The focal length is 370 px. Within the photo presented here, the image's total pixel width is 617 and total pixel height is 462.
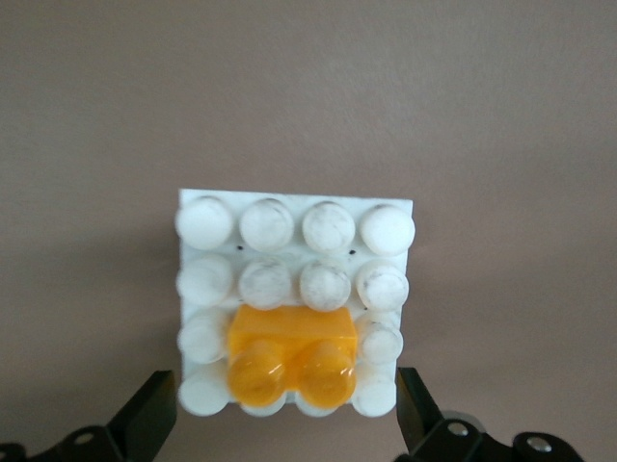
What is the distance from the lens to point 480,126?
19.7cm

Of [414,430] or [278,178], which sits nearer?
[414,430]

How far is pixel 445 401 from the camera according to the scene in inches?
8.87

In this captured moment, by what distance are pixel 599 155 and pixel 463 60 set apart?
9.3 cm

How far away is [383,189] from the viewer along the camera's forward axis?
0.200 meters

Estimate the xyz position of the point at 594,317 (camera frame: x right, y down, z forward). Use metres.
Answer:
(0.168, 0.049, 0.220)

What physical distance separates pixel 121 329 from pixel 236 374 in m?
0.099

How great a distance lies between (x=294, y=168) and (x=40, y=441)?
215 mm

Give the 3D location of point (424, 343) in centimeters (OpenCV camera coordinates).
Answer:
(6.6, 6.3, 21.7)

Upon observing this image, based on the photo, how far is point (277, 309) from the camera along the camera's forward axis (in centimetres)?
17.9

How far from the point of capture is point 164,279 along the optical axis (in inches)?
8.01

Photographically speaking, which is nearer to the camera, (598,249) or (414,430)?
(414,430)

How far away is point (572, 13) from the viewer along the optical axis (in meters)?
0.190

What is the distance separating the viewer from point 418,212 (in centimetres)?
20.3

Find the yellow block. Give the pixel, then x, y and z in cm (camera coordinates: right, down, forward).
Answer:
(290, 355), at (-0.9, 5.1, 15.6)

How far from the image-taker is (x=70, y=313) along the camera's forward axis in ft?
0.667

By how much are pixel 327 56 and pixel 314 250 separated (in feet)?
0.322

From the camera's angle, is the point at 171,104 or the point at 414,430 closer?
the point at 414,430
